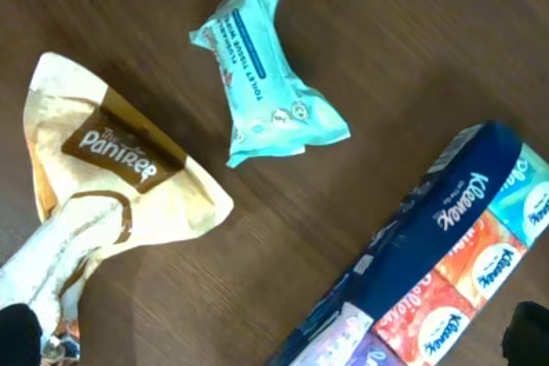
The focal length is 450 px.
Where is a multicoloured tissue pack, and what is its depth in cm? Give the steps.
Position in the image: (382, 328)
Edge pixels: (354, 262), (452, 345)
Size in pixels = √((452 − 354)² + (345 − 262)²) = 128 px
Physical size ≈ 7.8 cm
Depth = focal length × physical size ÷ size in pixels = 450 × 7.8 ÷ 128 = 27.4 cm
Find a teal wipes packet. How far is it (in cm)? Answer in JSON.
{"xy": [284, 119], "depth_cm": 28.4}
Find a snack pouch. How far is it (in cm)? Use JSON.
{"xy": [128, 196], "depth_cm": 27.1}
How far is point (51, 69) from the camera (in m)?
0.295
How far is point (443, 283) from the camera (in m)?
0.277
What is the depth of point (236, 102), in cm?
28.5
